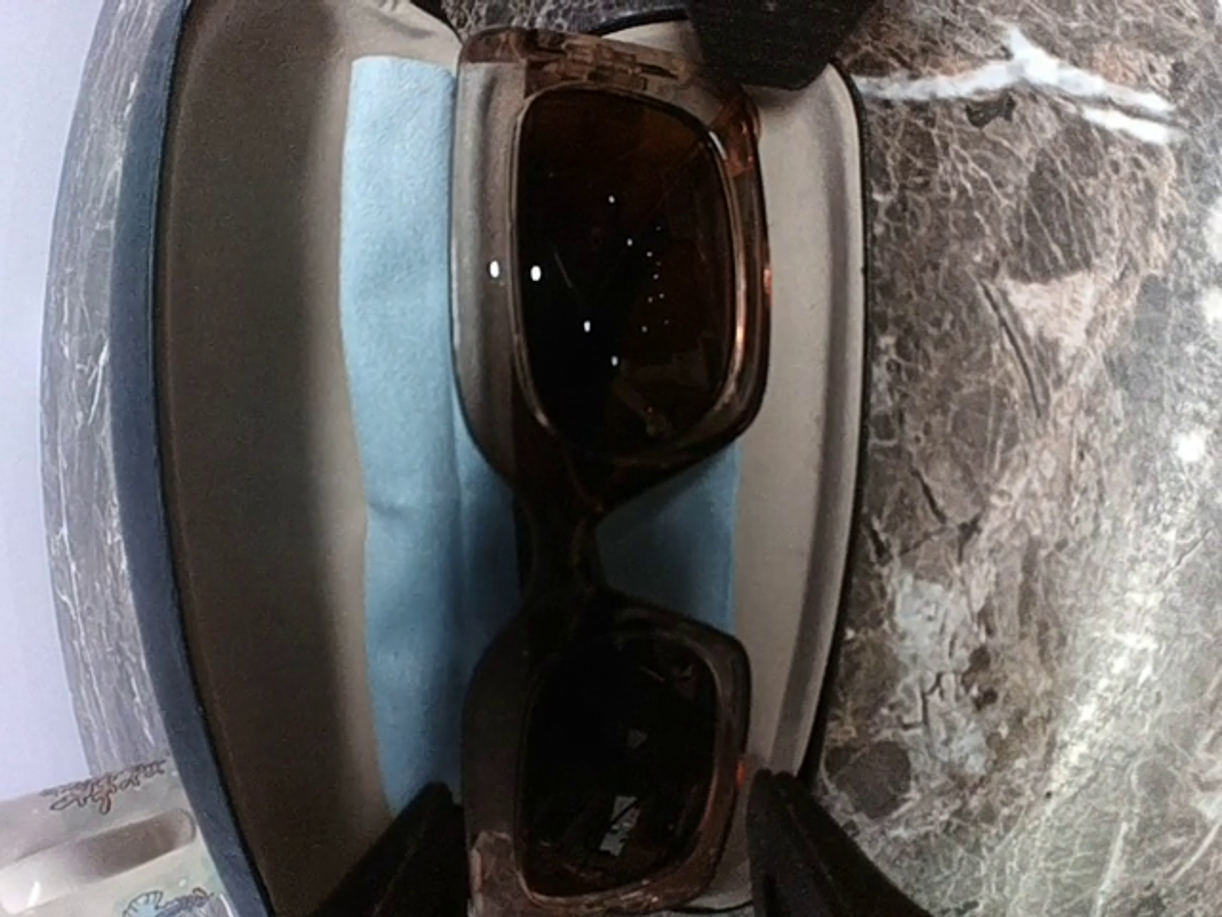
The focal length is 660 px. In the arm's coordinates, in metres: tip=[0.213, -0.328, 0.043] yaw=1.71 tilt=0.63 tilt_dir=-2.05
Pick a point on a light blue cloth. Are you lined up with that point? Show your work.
Light blue cloth: at (384, 300)
Where the gripper would land, going straight down: (628, 791)
Gap right in the image: about -0.024 m
Gap up in the image: about 0.077 m
Image right, in the arm's axes = (cos(yaw), sin(yaw)) = (cos(1.71), sin(1.71)) = (-0.139, 0.990)
Image up, in the arm's axes = (-sin(yaw), cos(yaw)) = (-0.990, -0.139)
Move = gap right * image right + gap up * image up = -0.024 * (-0.139, 0.990) + 0.077 * (-0.990, -0.139) = (-0.073, -0.034) m
Goal = tip + move = (0.213, -0.328) + (-0.073, -0.034) = (0.140, -0.362) m
Length of the move = sqrt((-0.073)^2 + (-0.034)^2) = 0.081 m
Lined up (within 0.02 m)? 0.081 >= 0.02, so no
